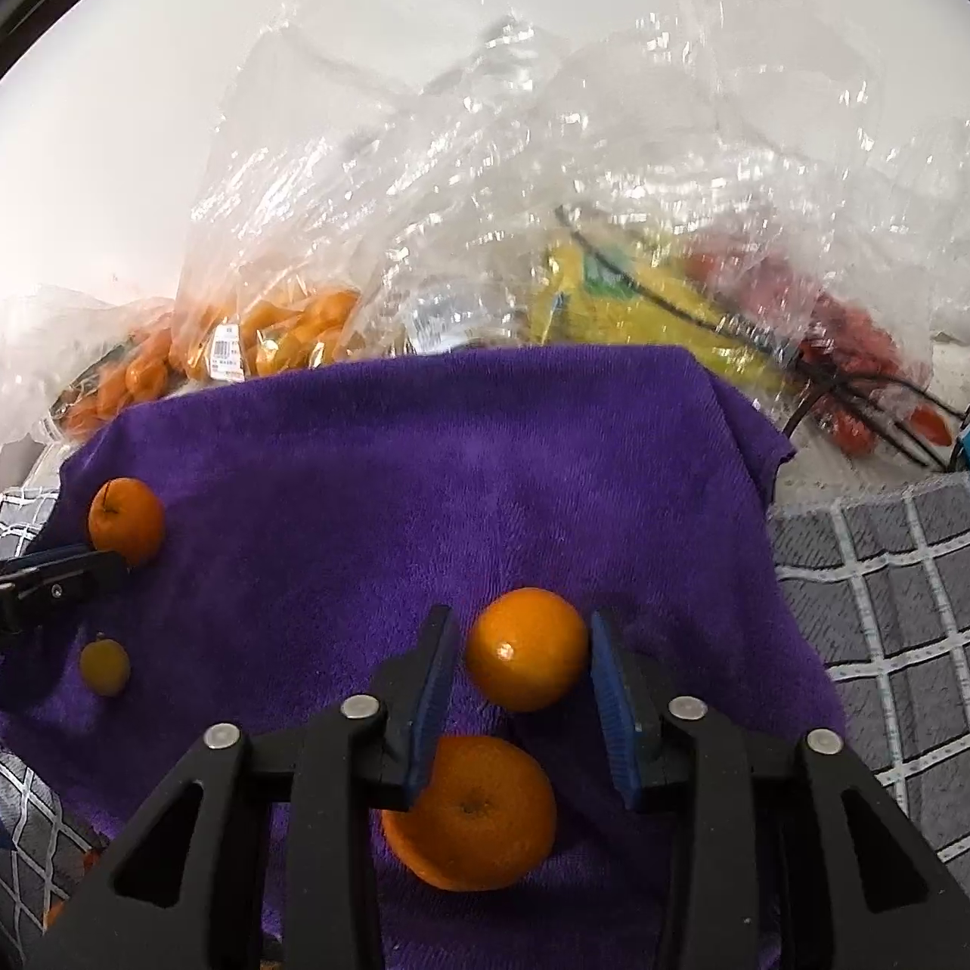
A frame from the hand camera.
Judging by the image, how wide do you think the round orange mandarin seen at column 528, row 649 is?
=> 0.031 m
For the round orange mandarin seen at column 528, row 649 and the purple terry towel, which is farther from the camera?
=> The purple terry towel
How far do you reckon the larger orange mandarin seen at column 473, row 812 is from the round orange mandarin seen at column 528, row 649?
=> 0.040 m
Depth of the larger orange mandarin seen at column 473, row 812 from the viewer?
=> 0.085 m
